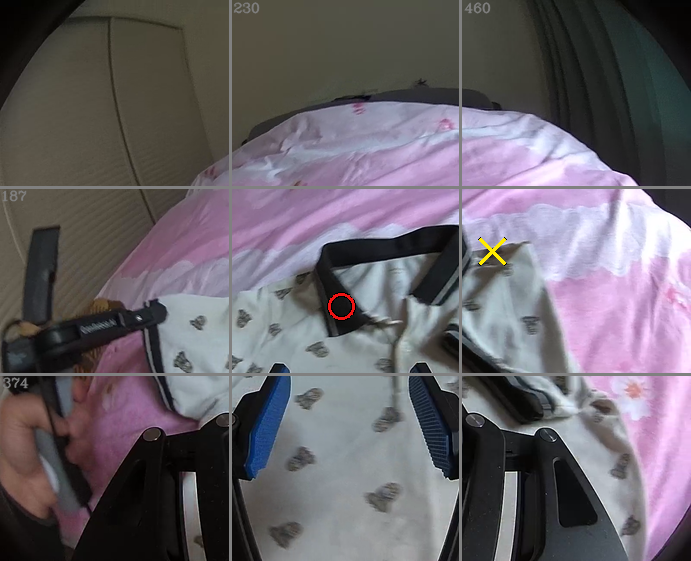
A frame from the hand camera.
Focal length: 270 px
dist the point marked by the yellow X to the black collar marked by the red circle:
17.9 centimeters
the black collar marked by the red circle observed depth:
26.1 centimeters
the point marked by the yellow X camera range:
26.6 centimeters
